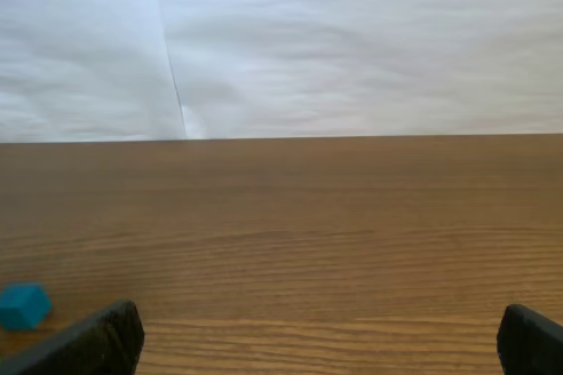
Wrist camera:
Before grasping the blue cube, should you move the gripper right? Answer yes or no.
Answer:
no
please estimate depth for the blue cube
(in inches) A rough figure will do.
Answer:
12
